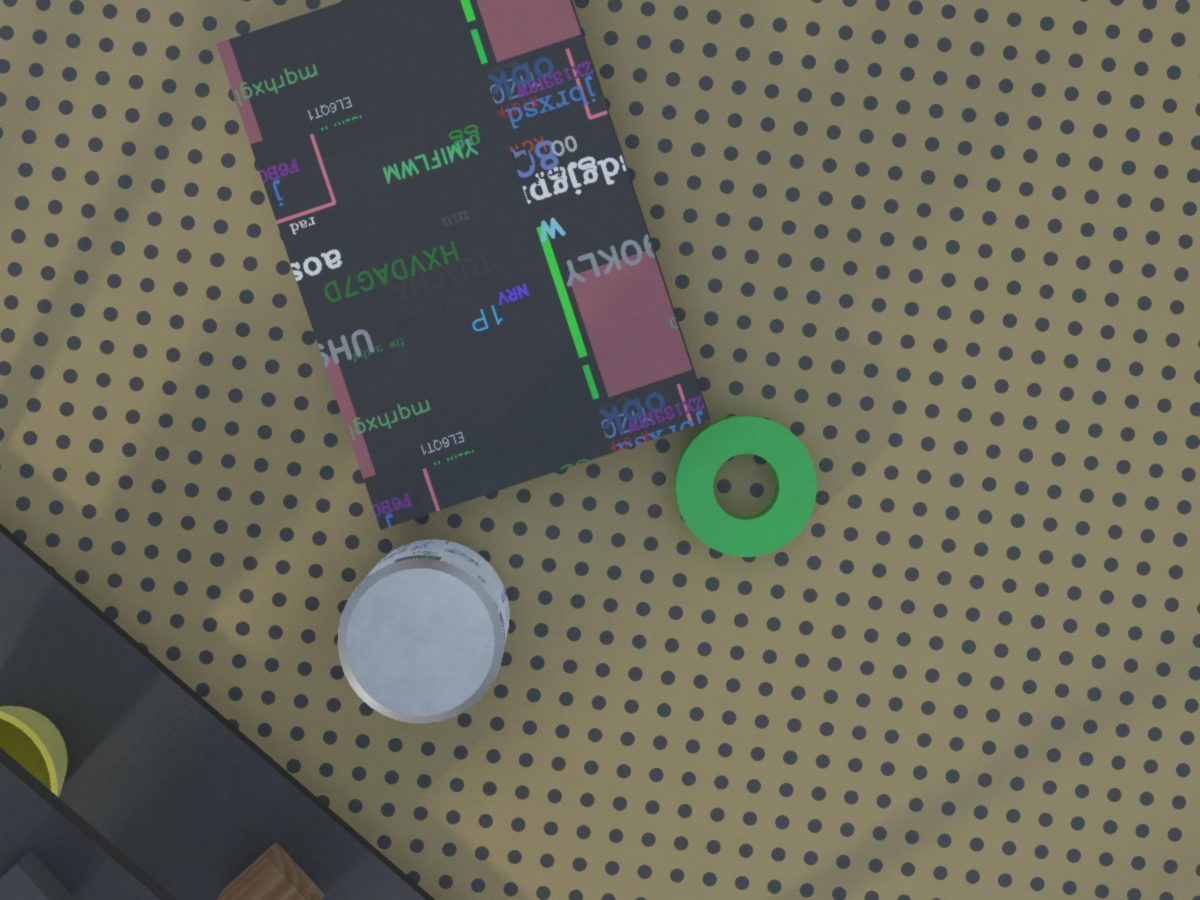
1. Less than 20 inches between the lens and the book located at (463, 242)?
no
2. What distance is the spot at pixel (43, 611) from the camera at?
45.1 inches
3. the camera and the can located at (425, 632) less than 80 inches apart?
yes
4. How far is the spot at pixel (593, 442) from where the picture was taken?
44.4 inches
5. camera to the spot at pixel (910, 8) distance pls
45.4 inches
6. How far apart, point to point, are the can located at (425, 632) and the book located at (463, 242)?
7.6 inches
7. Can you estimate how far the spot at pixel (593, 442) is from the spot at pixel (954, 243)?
8.0 inches
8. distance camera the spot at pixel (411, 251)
44.2 inches
